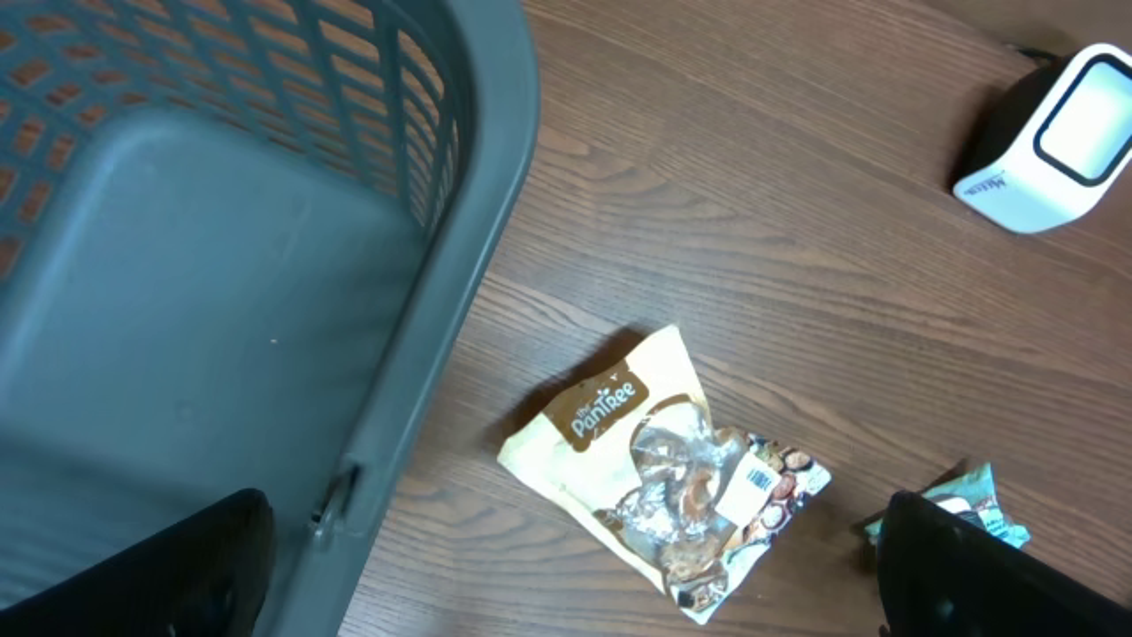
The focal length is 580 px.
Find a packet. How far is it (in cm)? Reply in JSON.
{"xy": [681, 489], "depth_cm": 41.8}
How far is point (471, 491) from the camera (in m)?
0.422
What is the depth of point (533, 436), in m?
0.410
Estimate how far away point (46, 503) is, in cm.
36.3
